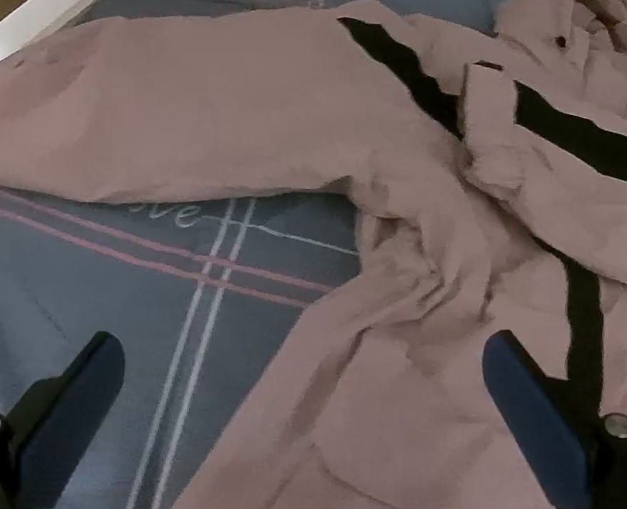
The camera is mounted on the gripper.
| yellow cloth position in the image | Not visible. |
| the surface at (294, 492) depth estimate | 16 cm. |
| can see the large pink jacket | Y. |
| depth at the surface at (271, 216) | 29 cm. |
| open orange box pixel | Not in view. |
